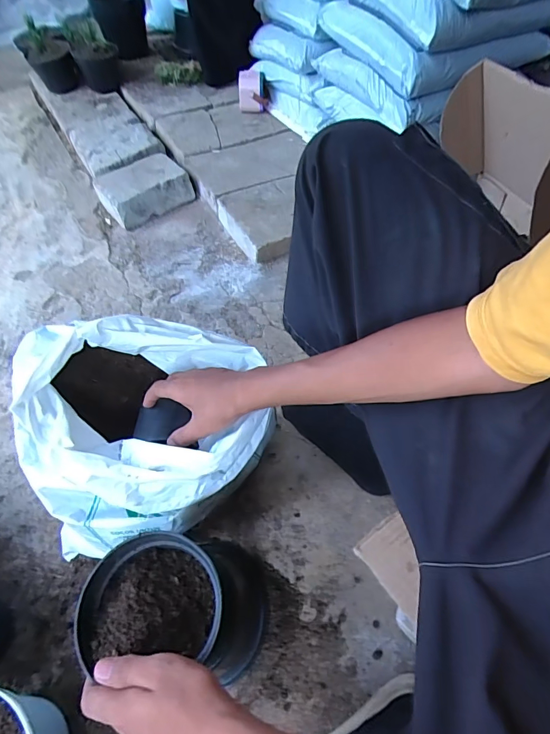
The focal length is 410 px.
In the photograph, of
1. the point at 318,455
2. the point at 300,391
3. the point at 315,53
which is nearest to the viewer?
the point at 300,391

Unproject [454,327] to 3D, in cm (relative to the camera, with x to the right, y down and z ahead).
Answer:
(15.2, -3.4, 34.8)

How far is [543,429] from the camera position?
1.145ft

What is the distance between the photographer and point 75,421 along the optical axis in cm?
50.9

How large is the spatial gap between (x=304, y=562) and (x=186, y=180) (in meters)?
0.867

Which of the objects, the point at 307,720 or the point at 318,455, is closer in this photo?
the point at 307,720

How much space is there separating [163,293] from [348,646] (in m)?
0.694

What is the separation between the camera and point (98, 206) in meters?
1.005

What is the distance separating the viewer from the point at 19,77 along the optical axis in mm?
1370

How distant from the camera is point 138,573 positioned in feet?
1.337

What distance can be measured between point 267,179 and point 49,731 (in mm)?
1057

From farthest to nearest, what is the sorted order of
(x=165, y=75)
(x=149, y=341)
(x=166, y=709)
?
(x=165, y=75) → (x=149, y=341) → (x=166, y=709)

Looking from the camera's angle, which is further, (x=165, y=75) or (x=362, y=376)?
(x=165, y=75)

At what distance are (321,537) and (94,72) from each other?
1.366 metres

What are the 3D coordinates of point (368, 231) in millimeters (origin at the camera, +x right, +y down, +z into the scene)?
(87, -127, 386)

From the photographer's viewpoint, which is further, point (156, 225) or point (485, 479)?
point (156, 225)

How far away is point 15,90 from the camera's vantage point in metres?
1.336

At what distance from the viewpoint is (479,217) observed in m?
0.370

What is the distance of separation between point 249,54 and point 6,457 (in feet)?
3.816

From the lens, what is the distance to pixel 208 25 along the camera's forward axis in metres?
1.067

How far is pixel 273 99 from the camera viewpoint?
45.71 inches

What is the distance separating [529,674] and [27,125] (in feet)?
5.215

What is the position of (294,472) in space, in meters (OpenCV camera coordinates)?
(0.032, 0.171, 0.664)
